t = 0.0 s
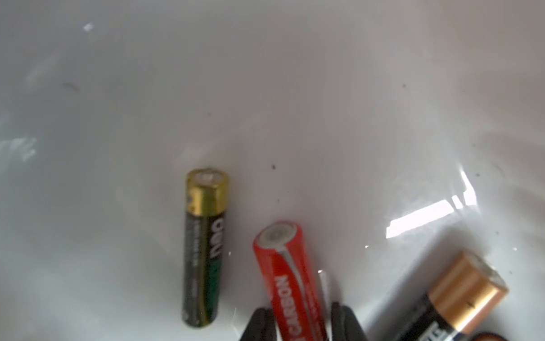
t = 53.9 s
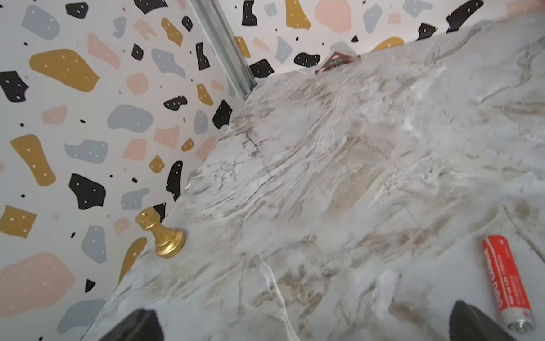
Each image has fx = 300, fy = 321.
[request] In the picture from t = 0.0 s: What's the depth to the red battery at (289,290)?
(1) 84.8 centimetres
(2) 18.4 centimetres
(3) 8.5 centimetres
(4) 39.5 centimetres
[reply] (3) 8.5 centimetres
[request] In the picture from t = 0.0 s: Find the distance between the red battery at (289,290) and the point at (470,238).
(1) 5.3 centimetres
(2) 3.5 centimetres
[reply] (1) 5.3 centimetres
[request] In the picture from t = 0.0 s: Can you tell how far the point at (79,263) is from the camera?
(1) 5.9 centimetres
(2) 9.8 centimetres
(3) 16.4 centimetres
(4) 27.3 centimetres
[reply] (2) 9.8 centimetres
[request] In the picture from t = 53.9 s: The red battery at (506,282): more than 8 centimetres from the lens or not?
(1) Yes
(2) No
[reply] (1) Yes
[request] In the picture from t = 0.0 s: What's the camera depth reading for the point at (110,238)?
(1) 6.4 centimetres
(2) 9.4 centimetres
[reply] (2) 9.4 centimetres
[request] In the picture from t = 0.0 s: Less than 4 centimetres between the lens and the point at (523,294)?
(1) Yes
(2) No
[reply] (2) No
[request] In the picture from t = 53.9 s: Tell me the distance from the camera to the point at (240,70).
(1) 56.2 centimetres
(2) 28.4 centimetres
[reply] (1) 56.2 centimetres
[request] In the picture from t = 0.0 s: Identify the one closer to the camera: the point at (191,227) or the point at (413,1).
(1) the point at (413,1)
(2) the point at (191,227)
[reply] (1) the point at (413,1)
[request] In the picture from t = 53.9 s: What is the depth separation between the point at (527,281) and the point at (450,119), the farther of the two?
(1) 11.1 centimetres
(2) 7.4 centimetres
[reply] (1) 11.1 centimetres
